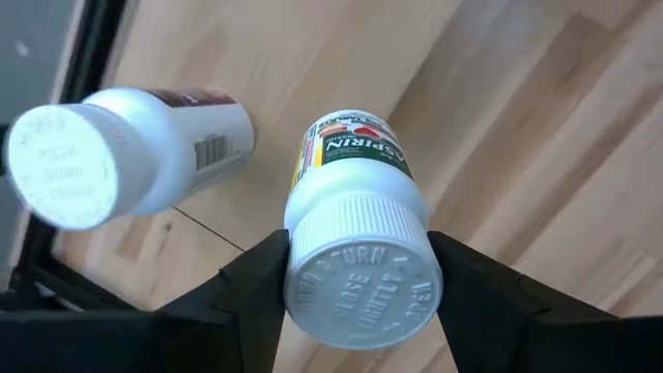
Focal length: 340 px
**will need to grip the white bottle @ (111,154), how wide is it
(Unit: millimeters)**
approx. 65 millimeters

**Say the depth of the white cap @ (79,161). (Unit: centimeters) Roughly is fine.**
approx. 14 centimeters

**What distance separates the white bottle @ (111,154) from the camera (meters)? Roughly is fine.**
approx. 0.14 meters

